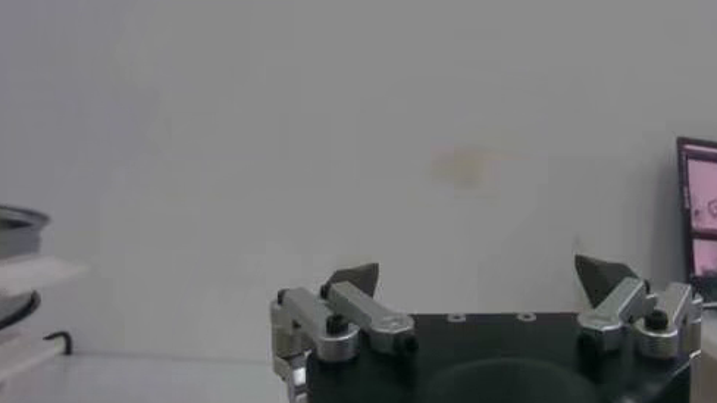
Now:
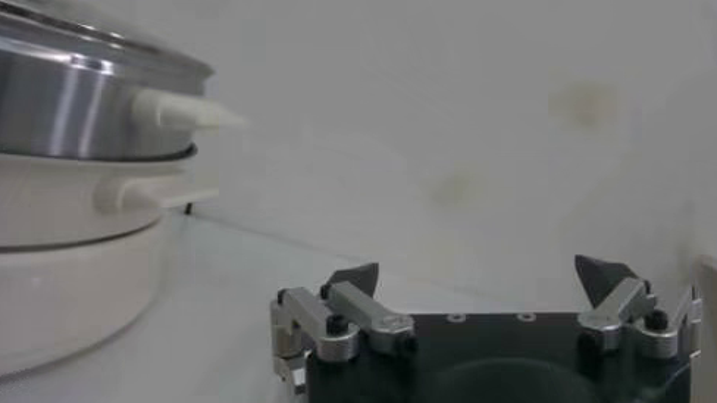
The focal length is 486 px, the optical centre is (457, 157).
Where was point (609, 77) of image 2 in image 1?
[480, 137]
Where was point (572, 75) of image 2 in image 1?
[446, 141]
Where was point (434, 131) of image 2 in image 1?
[322, 218]
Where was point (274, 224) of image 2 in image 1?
[169, 343]
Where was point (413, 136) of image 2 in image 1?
[302, 226]
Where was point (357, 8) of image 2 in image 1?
[226, 112]
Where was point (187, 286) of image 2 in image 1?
out of view
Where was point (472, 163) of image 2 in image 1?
[365, 242]
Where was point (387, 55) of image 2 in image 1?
[263, 152]
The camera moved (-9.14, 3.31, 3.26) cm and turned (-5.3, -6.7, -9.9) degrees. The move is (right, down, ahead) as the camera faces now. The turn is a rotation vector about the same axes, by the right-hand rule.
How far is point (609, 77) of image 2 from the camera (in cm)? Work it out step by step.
Match in image 1: (480, 137)
Lens distortion: small
Corrected for the turn = (480, 137) rotated by (5.3, 6.7, 9.9) degrees = (545, 101)
Shift in x = 545 − 609 = -64 px
Pixels from centre = 545 − 457 = 88 px
Depth = (focal length × move right − pixels from centre × move ahead) ÷ shift = (486 × (-9.14) − 88 × 3.26) ÷ (-64) = (-4442.04 − 286.88) ÷ (-64) = -4728.92 ÷ (-64) = 73.9 cm
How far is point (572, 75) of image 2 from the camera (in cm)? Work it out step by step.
Match in image 1: (446, 141)
Lens distortion: small
Corrected for the turn = (446, 141) rotated by (5.3, 6.7, 9.9) degrees = (510, 99)
Shift in x = 510 − 572 = -62 px
Pixels from centre = 510 − 457 = 53 px
Depth = (focal length × move right − pixels from centre × move ahead) ÷ shift = (486 × (-9.14) − 53 × 3.26) ÷ (-62) = (-4442.04 − 172.78) ÷ (-62) = -4614.82 ÷ (-62) = 74.4 cm
